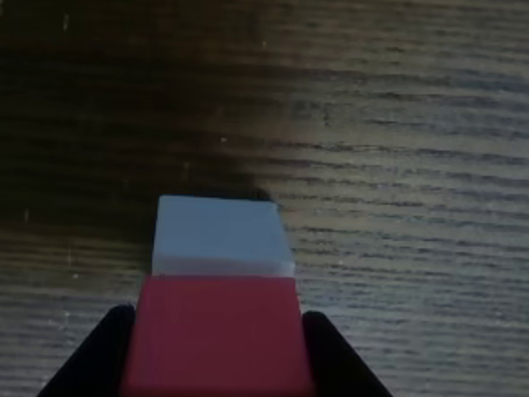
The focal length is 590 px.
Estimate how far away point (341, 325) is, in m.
0.142
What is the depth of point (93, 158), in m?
0.127
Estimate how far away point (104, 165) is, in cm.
12.7
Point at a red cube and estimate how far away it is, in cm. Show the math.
Pixel: (216, 379)
Endpoints: (127, 366), (308, 366)
Size in the image = 308 - 127 = 181 px
Real size ≈ 2.4 cm
Depth = focal length × real size / size in the image = 590 × 2.4 / 181 = 7.8 cm
